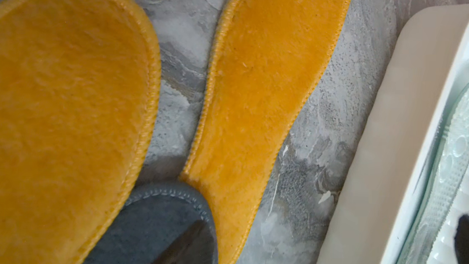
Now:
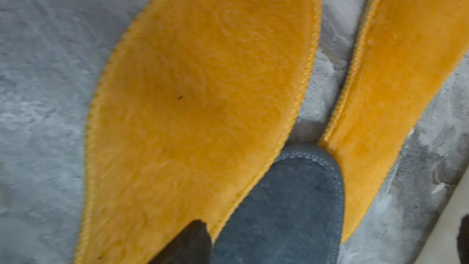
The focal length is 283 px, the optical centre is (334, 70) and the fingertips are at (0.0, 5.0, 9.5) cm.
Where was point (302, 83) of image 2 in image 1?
[148, 121]
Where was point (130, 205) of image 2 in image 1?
out of view
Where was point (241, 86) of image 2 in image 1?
[68, 135]
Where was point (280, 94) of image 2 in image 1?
[120, 136]
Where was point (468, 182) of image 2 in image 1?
[348, 188]
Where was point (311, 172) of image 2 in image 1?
[170, 208]
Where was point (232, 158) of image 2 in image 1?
[65, 212]
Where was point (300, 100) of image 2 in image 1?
[147, 138]
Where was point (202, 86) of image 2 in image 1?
[16, 141]
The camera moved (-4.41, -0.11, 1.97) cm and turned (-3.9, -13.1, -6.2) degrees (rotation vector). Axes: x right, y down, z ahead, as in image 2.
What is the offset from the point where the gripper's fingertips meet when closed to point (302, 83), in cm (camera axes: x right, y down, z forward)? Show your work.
Same point in image 1: (148, 121)
Lens distortion: small
Without the rotation = (148, 121) rotated by (3.9, 13.1, 6.2) degrees = (228, 82)
Shift in x = 228 - 302 = -74 px
Pixels from centre = 228 - 334 = -106 px
Depth = (focal length * move right - pixels from centre * move ahead) / shift = (283 * (-4.41) - (-106) * 1.97) / (-74) = (-1248.03 - (-208.82)) / (-74) = -1039.21 / (-74) = 14.0 cm
Right of the camera = (x - centre x) * depth / focal length = (302 - 334) * 14.0 / 283 = -1.6 cm
Down from the camera = (y - centre y) * depth / focal length = (83 - 70) * 14.0 / 283 = 0.6 cm
From the fingertips = (right, down, depth) - fingertips = (-1.6, 0.6, 14.0) - (0.0, 5.0, 9.5) = (-1.6, -4.4, 4.5) cm
Between the fingers? no
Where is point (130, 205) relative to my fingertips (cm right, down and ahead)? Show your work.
Same point in image 1: out of view, so can't triangulate
Estimated depth ≈ 12.3 cm
Right of the camera ≈ -8.9 cm
Down from the camera ≈ 5.5 cm
From the fingertips = (right, down, depth) - fingertips = (-8.9, 5.5, 12.3) - (0.0, 5.0, 9.5) = (-8.9, 0.5, 2.8) cm
Between the fingers? no
